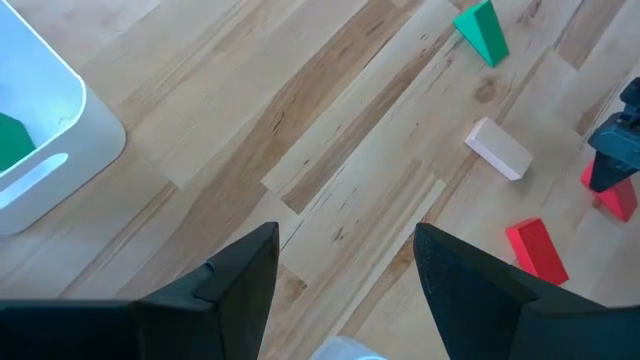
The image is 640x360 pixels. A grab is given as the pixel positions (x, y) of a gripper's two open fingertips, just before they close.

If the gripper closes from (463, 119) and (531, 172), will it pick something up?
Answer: Yes

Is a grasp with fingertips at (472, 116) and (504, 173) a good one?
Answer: No

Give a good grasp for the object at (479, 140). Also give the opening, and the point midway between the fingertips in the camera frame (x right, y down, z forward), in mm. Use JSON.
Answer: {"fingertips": [[479, 177], [515, 129]], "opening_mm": 68, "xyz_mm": [173, -30, 317]}

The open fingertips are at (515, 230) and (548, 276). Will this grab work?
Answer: No

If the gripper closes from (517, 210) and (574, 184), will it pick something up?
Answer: No

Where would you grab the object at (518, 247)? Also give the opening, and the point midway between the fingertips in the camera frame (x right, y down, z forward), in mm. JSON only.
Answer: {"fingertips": [[527, 210], [535, 284]], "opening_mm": 69, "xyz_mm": [199, 61, 305]}

